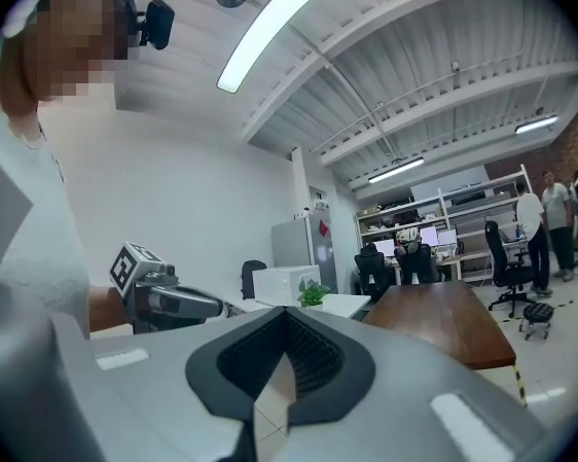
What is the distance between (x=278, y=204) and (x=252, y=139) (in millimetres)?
1061

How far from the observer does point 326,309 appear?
871 millimetres

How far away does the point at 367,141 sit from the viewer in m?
2.14

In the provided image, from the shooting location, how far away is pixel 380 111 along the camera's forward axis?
173.9 centimetres

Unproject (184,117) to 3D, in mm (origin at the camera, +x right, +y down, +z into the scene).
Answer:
(-1240, -1359, 1415)

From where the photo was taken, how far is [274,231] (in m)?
1.87

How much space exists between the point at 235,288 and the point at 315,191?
1.84m

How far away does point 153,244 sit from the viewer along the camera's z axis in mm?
1093

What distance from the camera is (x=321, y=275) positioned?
1.54 m

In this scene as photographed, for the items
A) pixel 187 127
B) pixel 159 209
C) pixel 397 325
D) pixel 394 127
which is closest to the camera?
pixel 397 325

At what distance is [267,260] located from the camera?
1847 mm

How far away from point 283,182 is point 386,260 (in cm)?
220.0

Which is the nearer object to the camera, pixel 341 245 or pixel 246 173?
pixel 246 173

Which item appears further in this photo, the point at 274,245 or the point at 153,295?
the point at 274,245

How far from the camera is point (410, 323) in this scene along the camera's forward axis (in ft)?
1.74

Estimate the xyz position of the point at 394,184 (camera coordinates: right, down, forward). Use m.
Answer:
(2.664, -1.177, 3.440)

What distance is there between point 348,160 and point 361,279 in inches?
93.99

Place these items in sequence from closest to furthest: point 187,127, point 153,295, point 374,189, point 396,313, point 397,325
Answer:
point 153,295 < point 397,325 < point 396,313 < point 187,127 < point 374,189

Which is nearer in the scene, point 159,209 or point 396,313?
point 396,313

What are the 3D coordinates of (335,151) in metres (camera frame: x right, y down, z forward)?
(0.837, -1.419, 2.566)

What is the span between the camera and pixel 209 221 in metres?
1.48

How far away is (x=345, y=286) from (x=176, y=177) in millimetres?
2828

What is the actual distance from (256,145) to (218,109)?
2.435 feet
